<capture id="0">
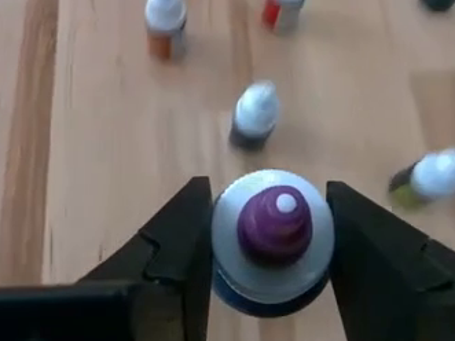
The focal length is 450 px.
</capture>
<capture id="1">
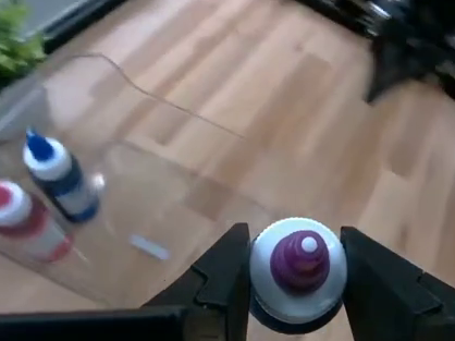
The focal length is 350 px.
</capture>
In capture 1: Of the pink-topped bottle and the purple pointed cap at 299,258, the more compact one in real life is the purple pointed cap.
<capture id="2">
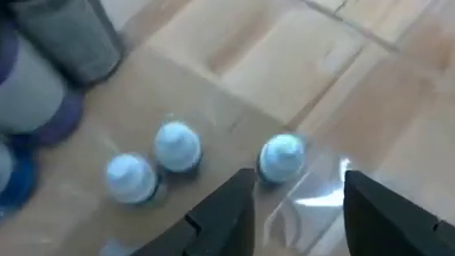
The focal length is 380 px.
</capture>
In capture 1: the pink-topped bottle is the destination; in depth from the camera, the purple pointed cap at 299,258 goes farther
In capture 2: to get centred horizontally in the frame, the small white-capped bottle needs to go right.
